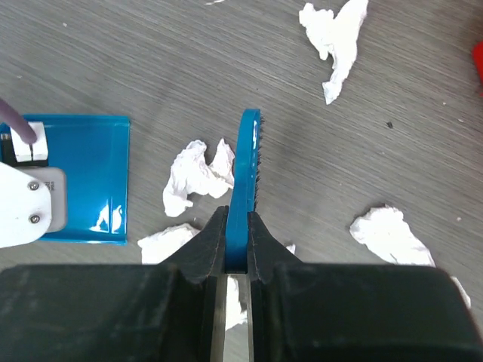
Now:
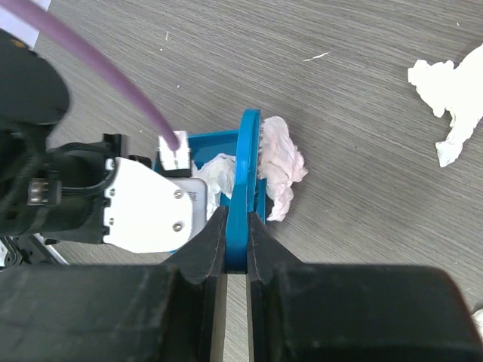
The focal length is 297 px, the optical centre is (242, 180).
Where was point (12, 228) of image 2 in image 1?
moved
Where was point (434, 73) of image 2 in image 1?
[319, 19]
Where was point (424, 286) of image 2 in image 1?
on the gripper
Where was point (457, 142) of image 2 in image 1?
[338, 81]
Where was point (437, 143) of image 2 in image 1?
[323, 83]
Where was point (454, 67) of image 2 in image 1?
[334, 17]
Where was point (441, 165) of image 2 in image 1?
[327, 103]
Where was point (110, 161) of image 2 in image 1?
out of view
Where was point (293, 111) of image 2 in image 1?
[197, 54]
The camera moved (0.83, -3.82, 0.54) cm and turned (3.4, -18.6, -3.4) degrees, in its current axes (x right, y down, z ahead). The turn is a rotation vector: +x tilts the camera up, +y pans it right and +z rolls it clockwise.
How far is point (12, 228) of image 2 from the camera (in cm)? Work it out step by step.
Same point in image 1: it moved, so can't triangulate
Estimated depth ≈ 16.9 cm
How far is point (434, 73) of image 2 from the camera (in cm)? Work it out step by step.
Same point in image 1: (319, 19)
Lens distortion: small
Corrected for the turn = (319, 19) rotated by (-3.4, 18.6, 3.4) degrees = (442, 26)
Parallax in y = 26 − 73 = -47 px
Pixels from centre = 26 − 180 = -154 px
Depth = (focal length × move down − pixels from centre × move ahead) / parallax = (297 × (-3.82) − (-154) × 0.54) / (-47) = (-1134.54 − (-83.16)) / (-47) = -1051.38 / (-47) = 22.4 cm
